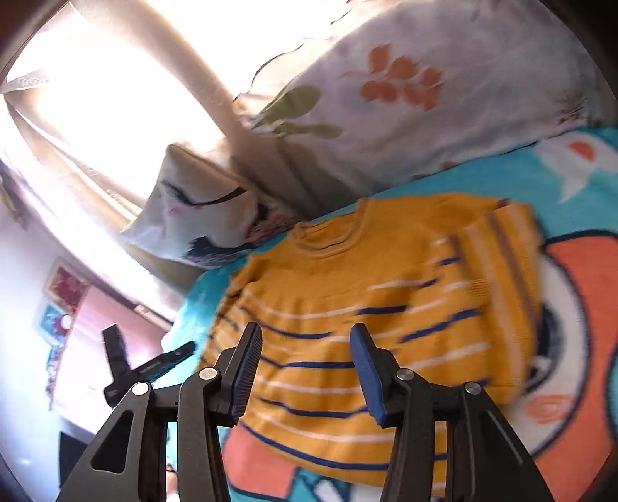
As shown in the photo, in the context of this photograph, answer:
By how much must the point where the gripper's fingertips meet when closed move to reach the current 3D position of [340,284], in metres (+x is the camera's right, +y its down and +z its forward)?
(0.038, -0.014, 0.136)

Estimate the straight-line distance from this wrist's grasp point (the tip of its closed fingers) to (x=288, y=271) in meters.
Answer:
0.226

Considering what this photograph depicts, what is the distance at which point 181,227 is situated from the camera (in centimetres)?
37.0

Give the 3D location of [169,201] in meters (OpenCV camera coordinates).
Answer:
(-0.212, -0.099, 0.320)

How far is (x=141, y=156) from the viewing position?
394 millimetres

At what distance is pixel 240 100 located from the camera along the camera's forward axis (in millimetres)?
234

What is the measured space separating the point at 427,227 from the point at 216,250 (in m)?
0.369

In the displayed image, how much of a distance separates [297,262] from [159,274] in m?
0.531

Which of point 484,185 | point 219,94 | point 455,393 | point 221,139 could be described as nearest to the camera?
point 455,393

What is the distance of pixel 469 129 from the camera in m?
0.169

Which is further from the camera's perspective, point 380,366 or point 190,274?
point 190,274

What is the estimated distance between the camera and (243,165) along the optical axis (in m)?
0.357

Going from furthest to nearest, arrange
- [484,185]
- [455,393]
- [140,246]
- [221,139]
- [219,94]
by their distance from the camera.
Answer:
[140,246] → [221,139] → [219,94] → [484,185] → [455,393]

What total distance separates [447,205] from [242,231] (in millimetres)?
324

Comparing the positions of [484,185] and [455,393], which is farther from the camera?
[484,185]

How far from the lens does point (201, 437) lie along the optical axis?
0.149 ft

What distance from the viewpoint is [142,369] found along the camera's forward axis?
24.4 cm

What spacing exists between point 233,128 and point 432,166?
0.892 ft

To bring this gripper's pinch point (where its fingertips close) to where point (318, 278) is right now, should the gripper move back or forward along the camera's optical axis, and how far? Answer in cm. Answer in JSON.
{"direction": "forward", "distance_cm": 17.1}

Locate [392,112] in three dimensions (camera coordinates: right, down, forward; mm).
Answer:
(85, -147, 184)

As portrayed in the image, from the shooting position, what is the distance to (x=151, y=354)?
1472 millimetres

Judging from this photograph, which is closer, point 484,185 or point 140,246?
point 484,185

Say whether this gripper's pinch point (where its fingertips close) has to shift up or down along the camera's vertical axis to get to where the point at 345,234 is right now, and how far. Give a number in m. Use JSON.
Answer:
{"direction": "up", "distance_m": 0.075}

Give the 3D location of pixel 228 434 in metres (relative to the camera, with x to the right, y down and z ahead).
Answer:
(-0.102, 0.225, 0.243)

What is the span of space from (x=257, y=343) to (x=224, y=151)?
34.1 centimetres

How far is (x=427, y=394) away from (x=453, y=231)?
17.3 centimetres

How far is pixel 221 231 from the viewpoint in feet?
1.281
